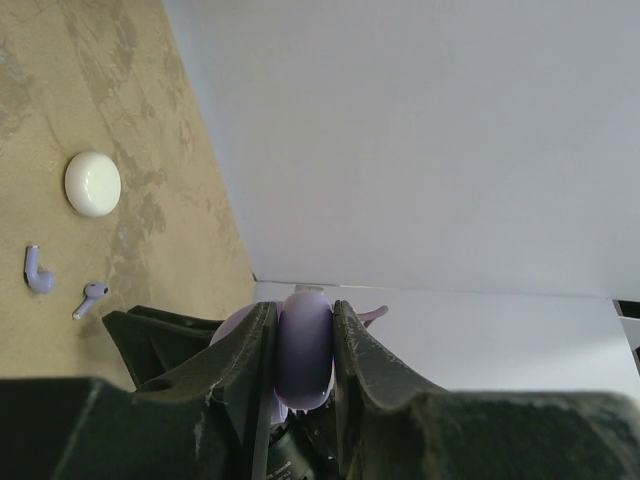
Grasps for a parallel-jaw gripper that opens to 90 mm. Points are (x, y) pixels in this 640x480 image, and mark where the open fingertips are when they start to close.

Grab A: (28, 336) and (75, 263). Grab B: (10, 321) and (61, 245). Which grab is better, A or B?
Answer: B

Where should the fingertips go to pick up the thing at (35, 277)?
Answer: [[14, 296], [50, 258]]

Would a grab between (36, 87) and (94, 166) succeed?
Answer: No

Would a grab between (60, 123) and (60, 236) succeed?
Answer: No

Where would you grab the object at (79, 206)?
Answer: [[83, 137], [86, 230]]

